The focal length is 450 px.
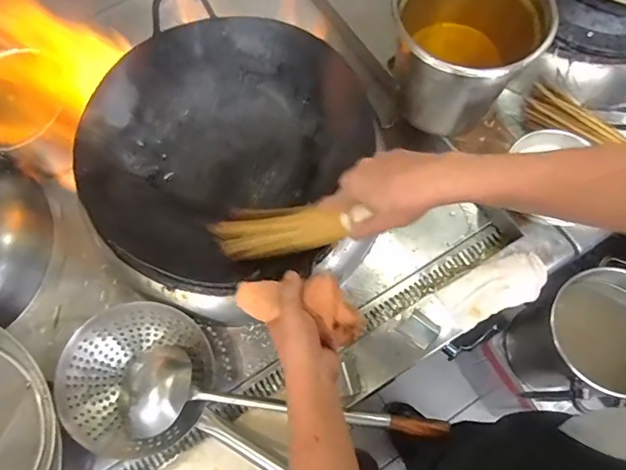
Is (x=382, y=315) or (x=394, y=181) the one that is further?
(x=382, y=315)

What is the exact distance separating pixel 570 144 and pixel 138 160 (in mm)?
700

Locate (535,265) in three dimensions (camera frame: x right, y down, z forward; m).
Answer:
(0.368, 0.053, 0.749)

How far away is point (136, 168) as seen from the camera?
0.74 metres

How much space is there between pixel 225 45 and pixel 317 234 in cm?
38.9

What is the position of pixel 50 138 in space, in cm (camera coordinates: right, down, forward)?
(-38.0, -13.8, 67.1)

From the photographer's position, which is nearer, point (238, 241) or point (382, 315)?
point (238, 241)

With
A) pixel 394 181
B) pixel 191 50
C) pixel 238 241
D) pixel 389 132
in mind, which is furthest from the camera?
pixel 389 132

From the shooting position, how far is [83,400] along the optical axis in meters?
0.68

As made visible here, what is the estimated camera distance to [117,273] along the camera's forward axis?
780 millimetres

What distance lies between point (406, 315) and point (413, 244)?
156 mm

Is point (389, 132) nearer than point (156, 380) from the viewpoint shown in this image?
No

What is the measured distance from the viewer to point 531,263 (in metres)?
0.75

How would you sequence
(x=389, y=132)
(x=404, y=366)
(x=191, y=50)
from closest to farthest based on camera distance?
(x=404, y=366) < (x=191, y=50) < (x=389, y=132)

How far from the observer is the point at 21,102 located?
0.65m

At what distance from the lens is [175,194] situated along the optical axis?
736mm

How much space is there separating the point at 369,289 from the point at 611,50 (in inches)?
23.49

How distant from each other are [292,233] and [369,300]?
277mm

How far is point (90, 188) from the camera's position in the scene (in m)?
0.67

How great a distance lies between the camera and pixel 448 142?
0.84m

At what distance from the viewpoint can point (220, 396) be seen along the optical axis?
25.96 inches

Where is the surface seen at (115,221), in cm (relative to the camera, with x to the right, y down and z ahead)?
(-29.6, -1.8, 68.3)

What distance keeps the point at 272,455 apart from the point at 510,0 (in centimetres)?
78.1
